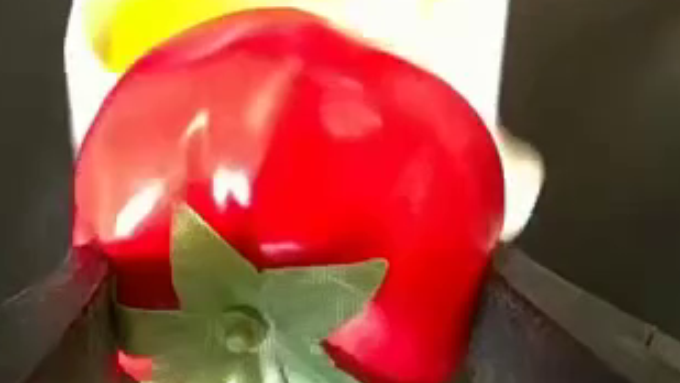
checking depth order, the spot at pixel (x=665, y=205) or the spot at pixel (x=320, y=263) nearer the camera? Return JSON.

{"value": "spot at pixel (x=320, y=263)"}

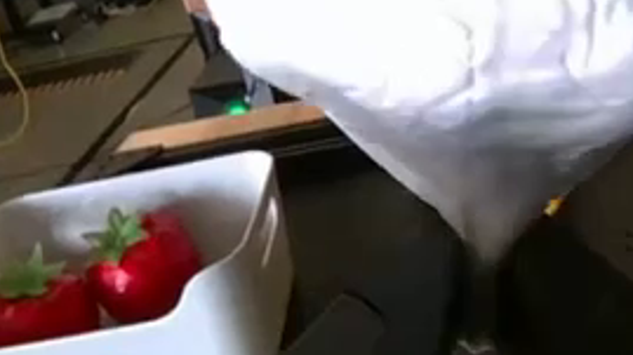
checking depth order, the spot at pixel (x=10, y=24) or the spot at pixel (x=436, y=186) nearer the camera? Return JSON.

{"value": "spot at pixel (x=436, y=186)"}

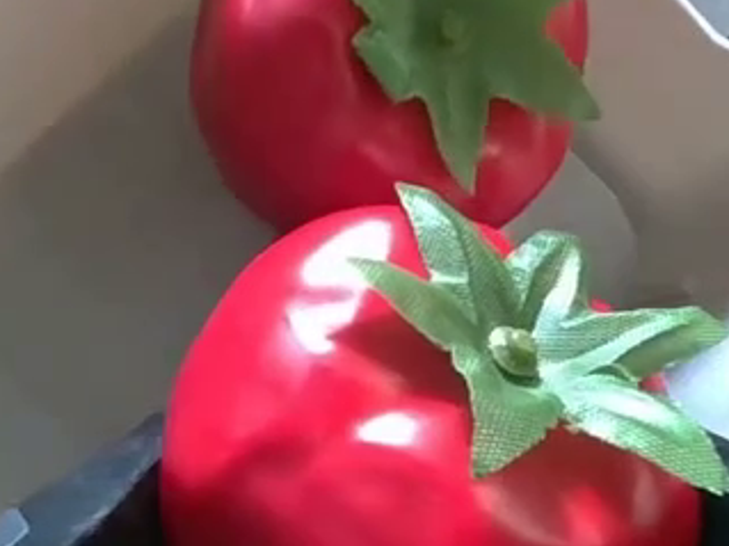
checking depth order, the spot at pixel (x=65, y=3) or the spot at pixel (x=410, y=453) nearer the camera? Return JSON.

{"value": "spot at pixel (x=410, y=453)"}

